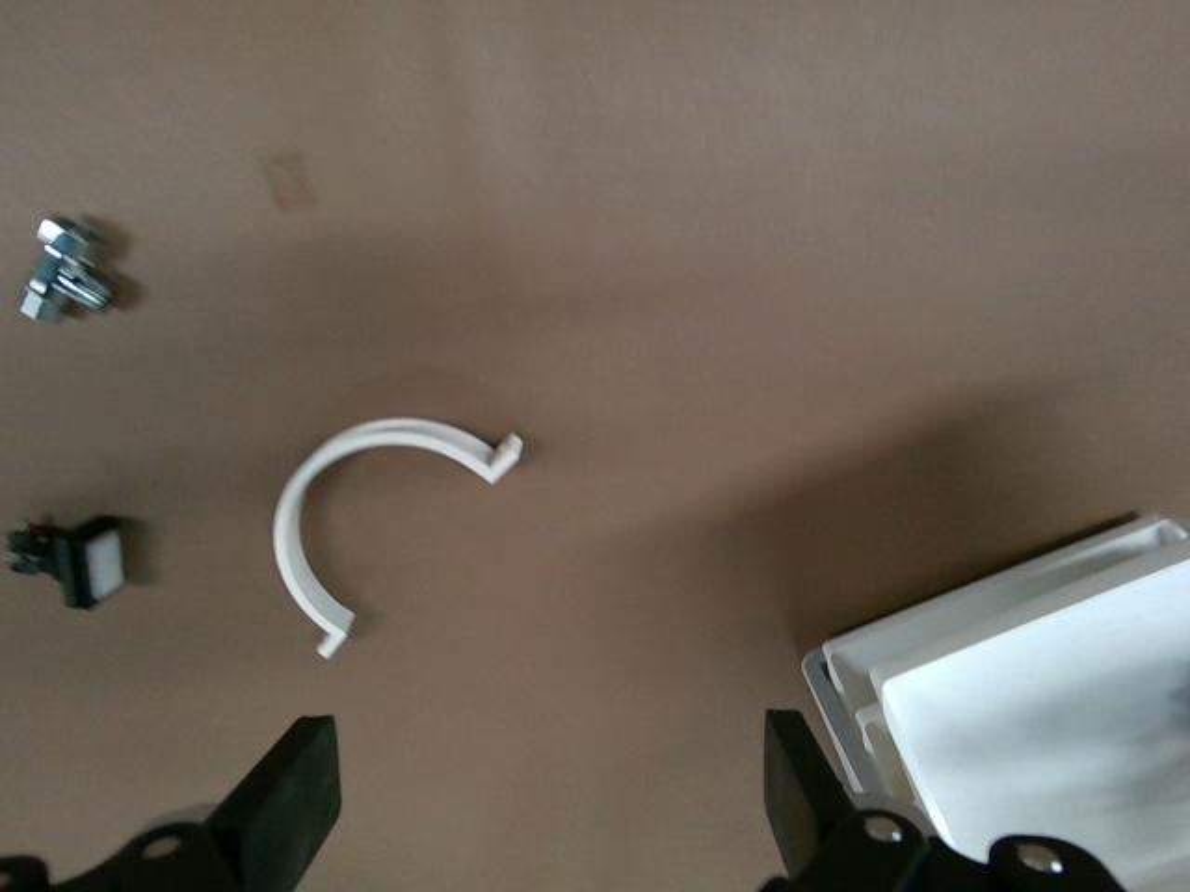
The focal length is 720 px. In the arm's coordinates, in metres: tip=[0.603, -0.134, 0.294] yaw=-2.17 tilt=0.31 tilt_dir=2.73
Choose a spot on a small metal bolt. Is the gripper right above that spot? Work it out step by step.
Small metal bolt: pixel (66, 270)
Spot straight below the gripper: (553, 370)
Offset right in the image ≈ -0.259 m
Offset up in the image ≈ 0.070 m
Image right, in the arm's axes = (cos(yaw), sin(yaw)) = (cos(-2.17), sin(-2.17)) = (-0.564, -0.826)
Image up, in the arm's axes = (-sin(yaw), cos(yaw)) = (0.826, -0.564)
Move = offset right × image right + offset up × image up = -0.259 × (-0.564, -0.826) + 0.070 × (0.826, -0.564) = (0.204, 0.174) m
Target = tip + move = (0.603, -0.134) + (0.204, 0.174) = (0.807, 0.040) m
Length of the move = √(0.204² + 0.174²) = 0.268 m
Lined up (within 0.02 m)? 0.268 ≥ 0.02, so no
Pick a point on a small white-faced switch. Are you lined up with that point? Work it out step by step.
Small white-faced switch: pixel (73, 564)
Spot straight below the gripper: (553, 370)
Offset right in the image ≈ -0.293 m
Offset up in the image ≈ -0.100 m
Image right, in the arm's axes = (cos(yaw), sin(yaw)) = (cos(-2.17), sin(-2.17)) = (-0.564, -0.826)
Image up, in the arm's axes = (-sin(yaw), cos(yaw)) = (0.826, -0.564)
Move = offset right × image right + offset up × image up = -0.293 × (-0.564, -0.826) + (-0.100) × (0.826, -0.564) = (0.083, 0.298) m
Target = tip + move = (0.603, -0.134) + (0.083, 0.298) = (0.686, 0.164) m
Length of the move = √(0.083² + 0.298²) = 0.309 m
Lined up (within 0.02 m)? 0.309 ≥ 0.02, so no
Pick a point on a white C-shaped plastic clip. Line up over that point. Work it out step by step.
White C-shaped plastic clip: pixel (296, 506)
Spot straight below the gripper: (553, 370)
Offset right in the image ≈ -0.164 m
Offset up in the image ≈ -0.079 m
Image right, in the arm's axes = (cos(yaw), sin(yaw)) = (cos(-2.17), sin(-2.17)) = (-0.564, -0.826)
Image up, in the arm's axes = (-sin(yaw), cos(yaw)) = (0.826, -0.564)
Move = offset right × image right + offset up × image up = -0.164 × (-0.564, -0.826) + (-0.079) × (0.826, -0.564) = (0.027, 0.180) m
Target = tip + move = (0.603, -0.134) + (0.027, 0.180) = (0.630, 0.046) m
Length of the move = √(0.027² + 0.180²) = 0.182 m
Lined up before the move (within 0.02 m)? 0.182 ≥ 0.02, so no
